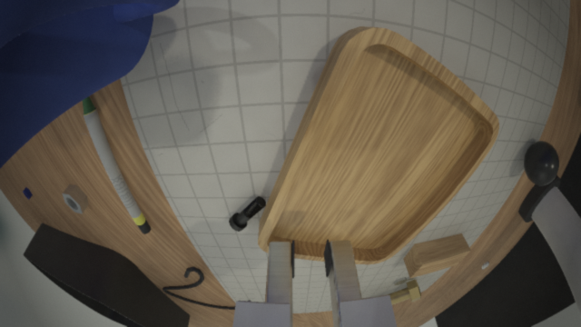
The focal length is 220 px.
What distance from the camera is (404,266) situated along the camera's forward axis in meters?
0.22

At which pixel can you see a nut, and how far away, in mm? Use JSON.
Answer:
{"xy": [77, 197], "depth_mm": 131}

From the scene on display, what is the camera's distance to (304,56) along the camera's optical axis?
0.291ft

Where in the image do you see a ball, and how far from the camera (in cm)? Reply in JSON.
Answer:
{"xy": [532, 163], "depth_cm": 10.7}

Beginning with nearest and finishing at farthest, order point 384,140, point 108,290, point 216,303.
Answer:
point 384,140
point 108,290
point 216,303

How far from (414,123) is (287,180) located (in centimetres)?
7.7

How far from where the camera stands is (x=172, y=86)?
0.09 m

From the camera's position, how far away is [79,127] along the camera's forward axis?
0.332 feet

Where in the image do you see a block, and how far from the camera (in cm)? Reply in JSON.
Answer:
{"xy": [436, 254], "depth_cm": 17.6}

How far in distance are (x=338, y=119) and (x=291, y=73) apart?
3.2 centimetres

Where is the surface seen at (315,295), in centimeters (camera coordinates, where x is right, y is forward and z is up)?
(3.4, 25.9, -18.2)

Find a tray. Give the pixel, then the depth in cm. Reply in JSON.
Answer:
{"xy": [376, 150], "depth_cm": 11.6}

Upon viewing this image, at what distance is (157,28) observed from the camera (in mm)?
74

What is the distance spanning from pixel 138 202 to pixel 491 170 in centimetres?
30.4

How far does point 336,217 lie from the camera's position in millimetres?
149

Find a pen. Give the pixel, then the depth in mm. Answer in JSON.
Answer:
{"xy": [112, 164], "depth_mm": 113}

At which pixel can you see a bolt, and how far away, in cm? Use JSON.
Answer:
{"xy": [246, 214], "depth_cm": 13.6}

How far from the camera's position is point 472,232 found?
0.647 feet

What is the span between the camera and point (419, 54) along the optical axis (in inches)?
2.82

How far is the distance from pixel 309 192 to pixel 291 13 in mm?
100

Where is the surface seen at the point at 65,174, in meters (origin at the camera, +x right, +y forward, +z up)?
(-0.213, 0.126, -0.011)

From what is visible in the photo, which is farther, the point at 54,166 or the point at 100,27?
the point at 54,166

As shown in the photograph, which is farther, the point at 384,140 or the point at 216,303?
the point at 216,303
